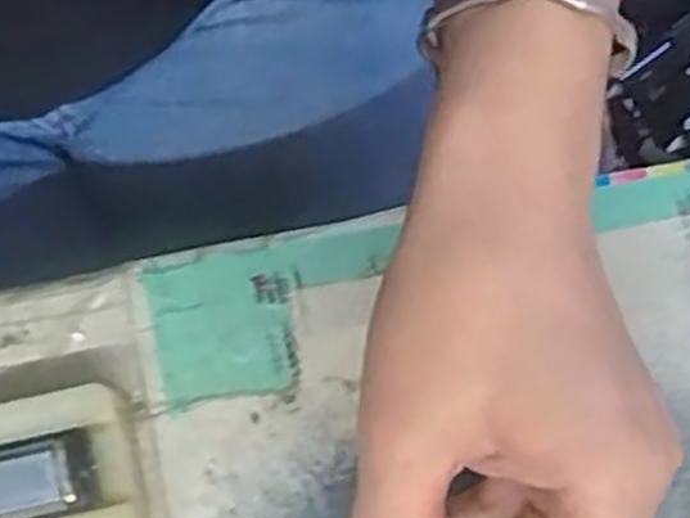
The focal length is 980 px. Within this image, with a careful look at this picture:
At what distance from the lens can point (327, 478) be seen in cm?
28.3

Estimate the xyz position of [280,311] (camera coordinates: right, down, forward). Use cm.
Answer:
(-1.9, 1.6, 29.4)

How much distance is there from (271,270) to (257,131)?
115mm

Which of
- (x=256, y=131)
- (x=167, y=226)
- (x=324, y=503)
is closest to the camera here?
(x=324, y=503)

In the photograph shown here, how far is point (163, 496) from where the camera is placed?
11.19 inches

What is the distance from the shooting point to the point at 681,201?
296 millimetres

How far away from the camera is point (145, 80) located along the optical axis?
1.303ft

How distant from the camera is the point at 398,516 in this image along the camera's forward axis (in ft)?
0.666

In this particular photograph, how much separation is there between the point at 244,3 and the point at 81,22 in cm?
6.6

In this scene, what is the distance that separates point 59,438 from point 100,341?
0.039m

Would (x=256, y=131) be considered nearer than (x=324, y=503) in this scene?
No

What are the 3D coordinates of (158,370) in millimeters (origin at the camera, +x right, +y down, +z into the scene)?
(-55, 34, 292)

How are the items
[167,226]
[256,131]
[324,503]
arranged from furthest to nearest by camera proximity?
[167,226] > [256,131] > [324,503]

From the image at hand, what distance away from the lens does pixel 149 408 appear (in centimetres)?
29.0

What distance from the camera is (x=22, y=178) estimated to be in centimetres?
39.8

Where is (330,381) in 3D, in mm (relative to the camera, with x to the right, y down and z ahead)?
(-4, 37, 289)

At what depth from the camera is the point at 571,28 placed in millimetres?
225

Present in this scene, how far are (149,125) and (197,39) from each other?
3.9 cm

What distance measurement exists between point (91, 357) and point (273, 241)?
0.064m

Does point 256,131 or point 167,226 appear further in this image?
point 167,226

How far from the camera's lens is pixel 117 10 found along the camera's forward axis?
35.8cm
